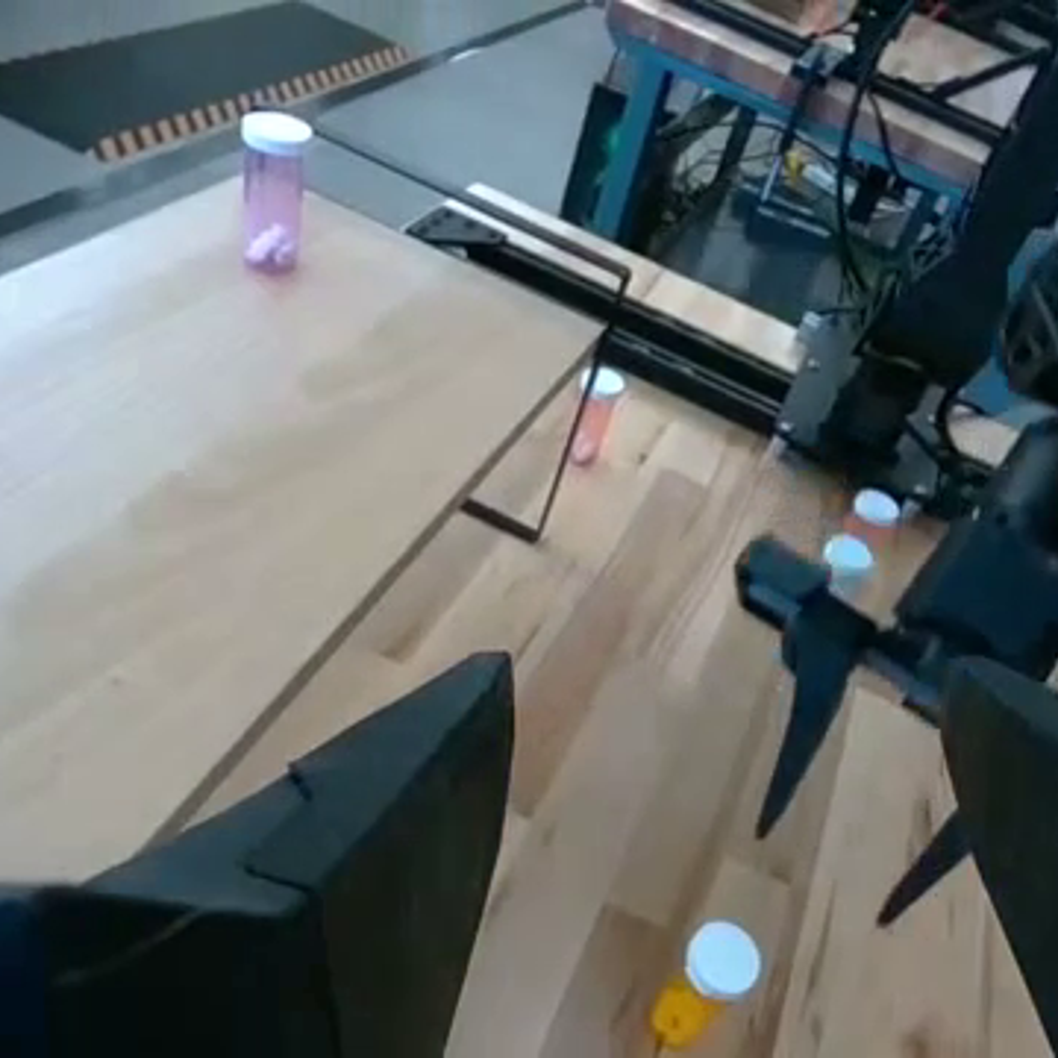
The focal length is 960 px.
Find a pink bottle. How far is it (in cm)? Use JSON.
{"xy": [280, 133], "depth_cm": 38.8}
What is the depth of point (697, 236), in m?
2.681
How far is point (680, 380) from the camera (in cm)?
72.7
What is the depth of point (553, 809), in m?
0.442
